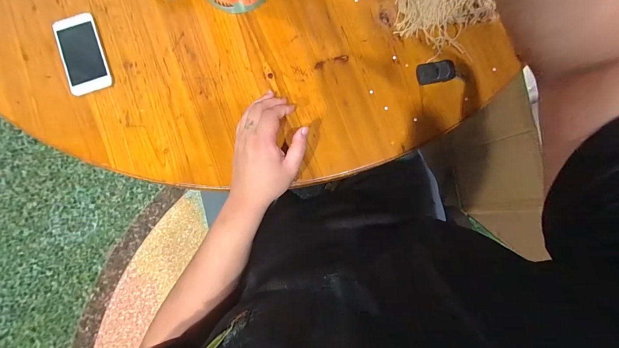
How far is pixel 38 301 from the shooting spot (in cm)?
110.8

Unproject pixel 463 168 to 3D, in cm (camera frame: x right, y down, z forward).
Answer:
(40.7, -1.3, 72.2)

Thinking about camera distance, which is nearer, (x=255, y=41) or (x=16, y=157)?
(x=255, y=41)

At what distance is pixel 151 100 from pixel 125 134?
2.70 inches

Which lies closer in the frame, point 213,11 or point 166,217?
point 213,11

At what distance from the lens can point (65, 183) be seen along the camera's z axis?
3.862 feet

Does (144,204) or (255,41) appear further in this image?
(144,204)

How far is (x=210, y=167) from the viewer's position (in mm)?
438

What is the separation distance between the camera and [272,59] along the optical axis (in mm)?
465

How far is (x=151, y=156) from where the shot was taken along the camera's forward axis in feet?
1.425

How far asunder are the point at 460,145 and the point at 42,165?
5.349 feet

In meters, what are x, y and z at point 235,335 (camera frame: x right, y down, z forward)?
(-0.072, 0.157, 0.264)

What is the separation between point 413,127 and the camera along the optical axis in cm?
45.6

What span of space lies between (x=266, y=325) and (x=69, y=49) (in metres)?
0.533

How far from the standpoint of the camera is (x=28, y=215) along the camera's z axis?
1160 millimetres

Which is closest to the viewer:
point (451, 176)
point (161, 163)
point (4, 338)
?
point (161, 163)

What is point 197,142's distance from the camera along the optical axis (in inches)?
17.41

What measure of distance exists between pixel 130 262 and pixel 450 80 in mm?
1307

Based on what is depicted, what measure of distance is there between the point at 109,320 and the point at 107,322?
1.1 centimetres

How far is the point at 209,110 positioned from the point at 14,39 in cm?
34.7

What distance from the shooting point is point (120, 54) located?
0.455m

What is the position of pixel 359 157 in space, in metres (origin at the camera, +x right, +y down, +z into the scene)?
(0.081, -0.028, 0.446)

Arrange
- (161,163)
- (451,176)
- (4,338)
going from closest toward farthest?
(161,163)
(451,176)
(4,338)
